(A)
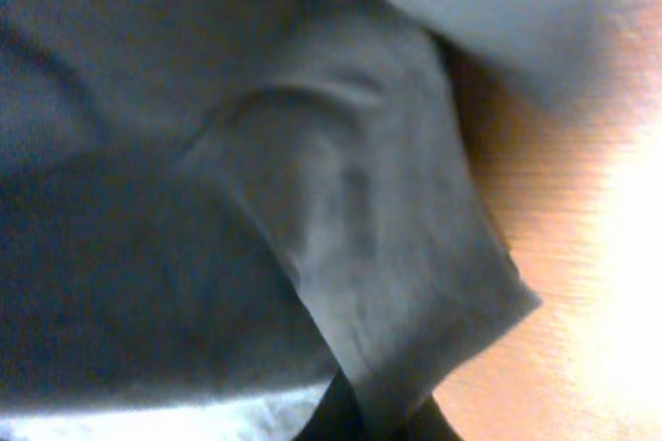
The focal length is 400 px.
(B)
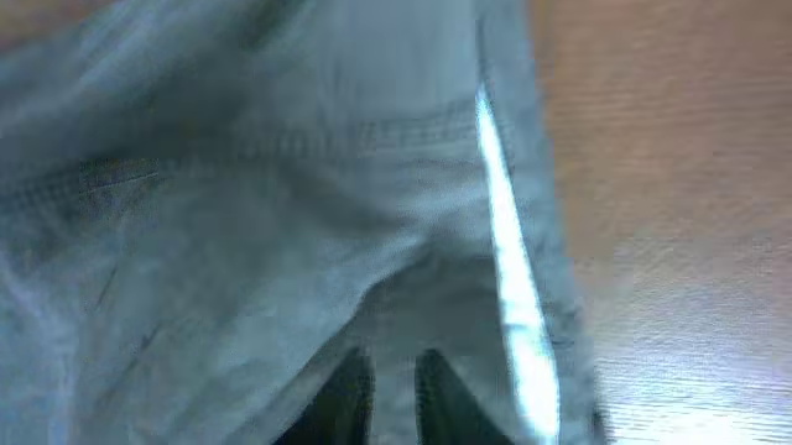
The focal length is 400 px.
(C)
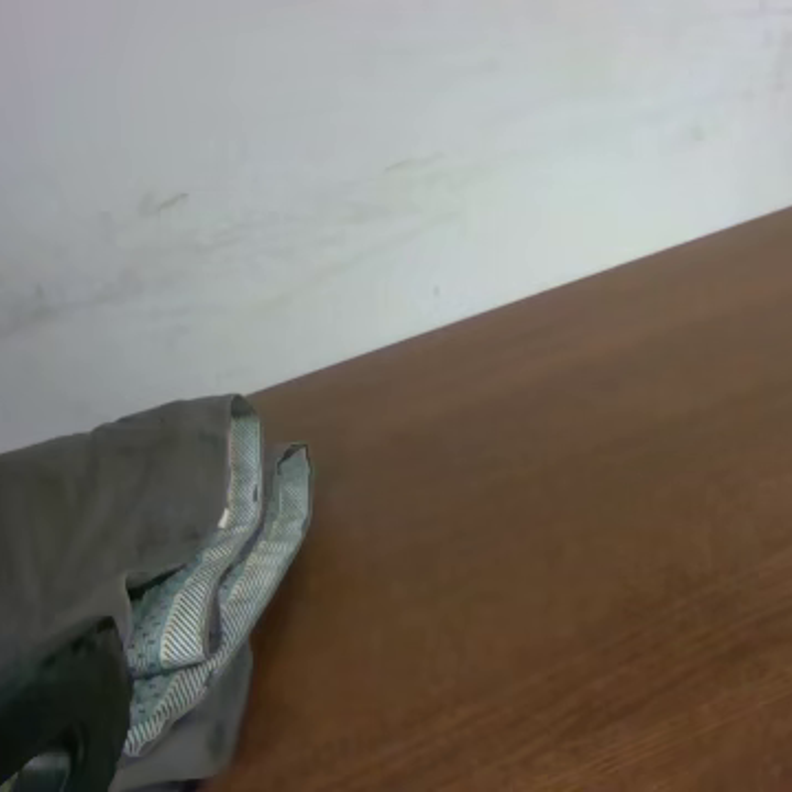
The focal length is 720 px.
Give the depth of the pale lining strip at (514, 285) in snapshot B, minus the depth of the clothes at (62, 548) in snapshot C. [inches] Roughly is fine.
-8
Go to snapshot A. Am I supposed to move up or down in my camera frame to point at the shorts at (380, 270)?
up
